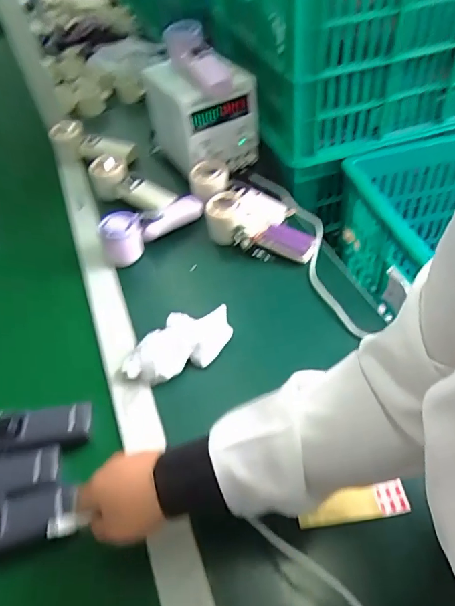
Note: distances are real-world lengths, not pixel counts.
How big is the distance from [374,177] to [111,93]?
27.08 inches

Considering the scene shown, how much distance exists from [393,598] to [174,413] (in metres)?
0.27

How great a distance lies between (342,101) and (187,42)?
0.890 feet

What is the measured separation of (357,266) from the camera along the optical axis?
756 millimetres

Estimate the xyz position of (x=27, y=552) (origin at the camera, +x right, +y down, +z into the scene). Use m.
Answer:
(-0.180, 0.224, 0.395)

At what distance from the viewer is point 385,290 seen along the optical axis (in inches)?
26.95

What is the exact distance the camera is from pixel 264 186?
0.73 metres

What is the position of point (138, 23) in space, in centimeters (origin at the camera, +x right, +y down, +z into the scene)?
(-25.9, -81.3, 127.8)

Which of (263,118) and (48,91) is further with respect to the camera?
(48,91)

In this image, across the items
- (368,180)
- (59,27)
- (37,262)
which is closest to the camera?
(368,180)

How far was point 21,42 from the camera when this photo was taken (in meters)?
0.89

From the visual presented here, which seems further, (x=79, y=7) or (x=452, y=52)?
(x=79, y=7)

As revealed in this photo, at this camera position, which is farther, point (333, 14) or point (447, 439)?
point (333, 14)

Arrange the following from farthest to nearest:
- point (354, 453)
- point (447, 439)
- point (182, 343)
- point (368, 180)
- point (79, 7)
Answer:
1. point (79, 7)
2. point (368, 180)
3. point (182, 343)
4. point (354, 453)
5. point (447, 439)

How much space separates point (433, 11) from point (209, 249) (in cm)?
43.3

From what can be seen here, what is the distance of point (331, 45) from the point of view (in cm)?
57.9

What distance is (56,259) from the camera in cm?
88.9

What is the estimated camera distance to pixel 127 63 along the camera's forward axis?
1050 mm

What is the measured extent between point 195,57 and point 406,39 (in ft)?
1.00

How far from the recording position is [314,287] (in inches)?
22.78

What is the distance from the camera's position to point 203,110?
672 millimetres

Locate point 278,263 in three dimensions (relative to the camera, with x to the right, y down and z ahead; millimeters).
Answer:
(71, -55, 617)

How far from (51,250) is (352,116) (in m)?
0.60
